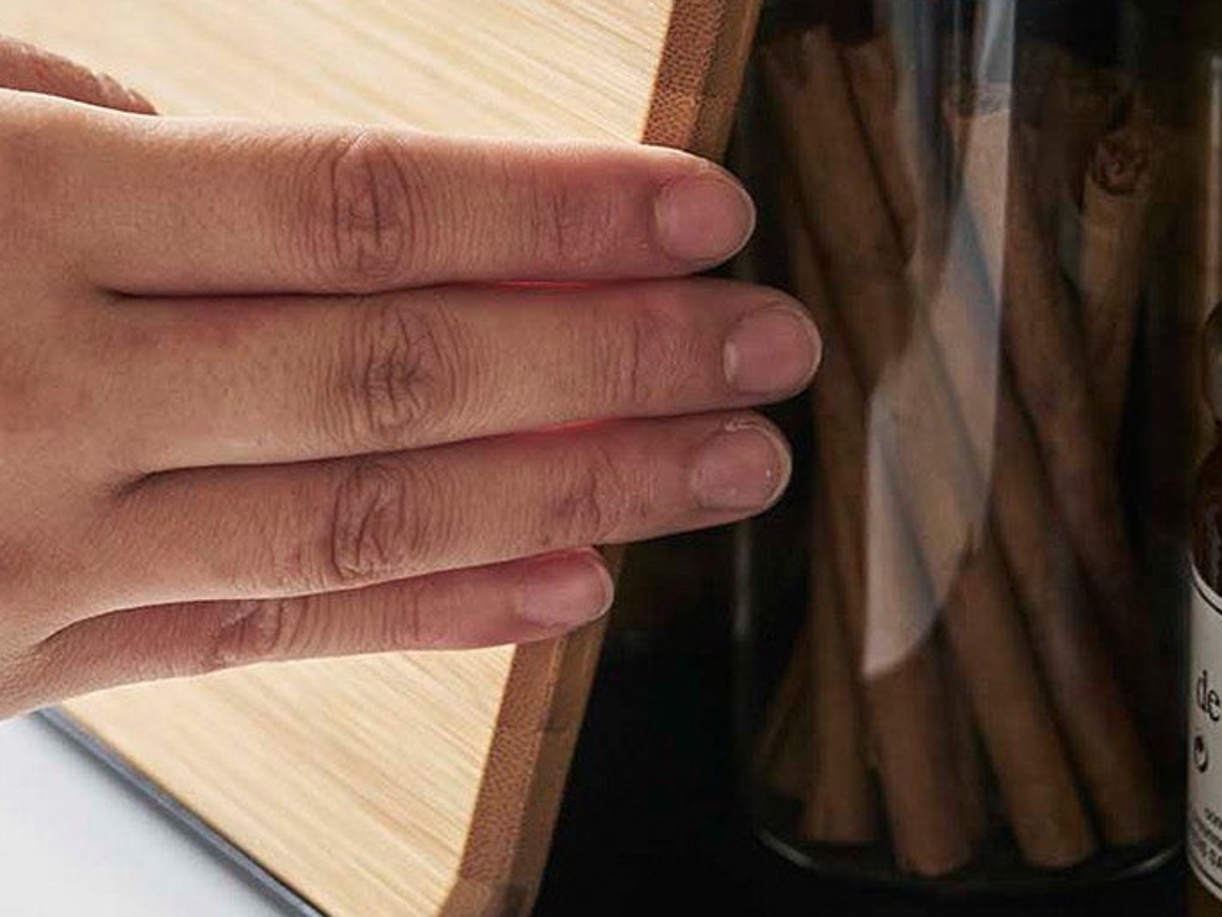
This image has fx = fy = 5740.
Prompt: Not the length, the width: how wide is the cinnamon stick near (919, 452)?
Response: 1.1 cm

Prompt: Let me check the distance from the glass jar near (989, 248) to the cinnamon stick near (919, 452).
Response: 2.5 cm

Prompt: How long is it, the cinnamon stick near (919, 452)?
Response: 10.1 cm

